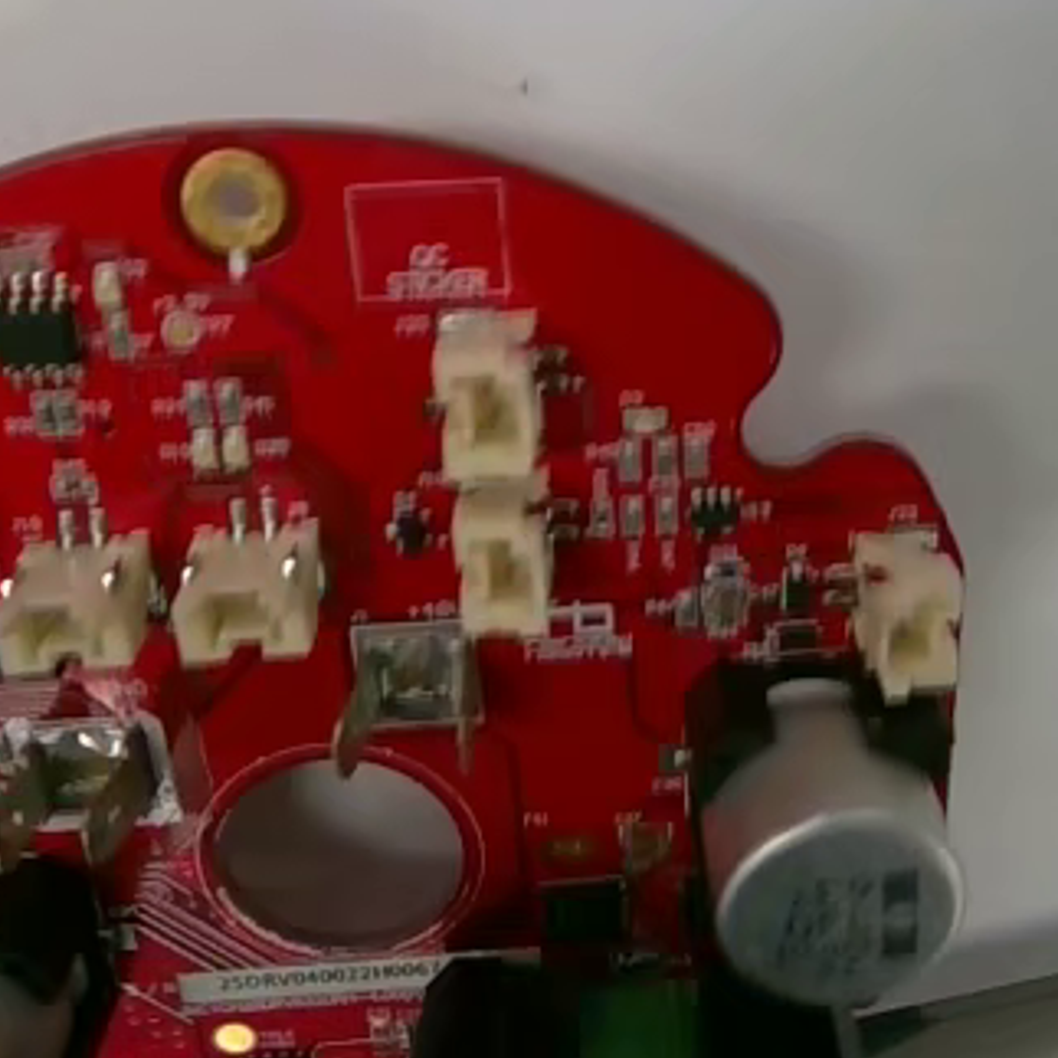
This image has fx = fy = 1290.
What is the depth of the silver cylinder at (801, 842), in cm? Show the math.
Physical size ~ 1.8 cm
Edge pixels: (737, 770), (918, 972)
Size in the image = sqrt((918 - 737)**2 + (972 - 770)**2) = 271 px
Distance from the camera = focal length * physical size / size in the image = 1290 * 1.8 / 271 = 8.6 cm
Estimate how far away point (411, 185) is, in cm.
8.0
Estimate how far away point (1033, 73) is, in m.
0.096
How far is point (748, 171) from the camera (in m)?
0.095
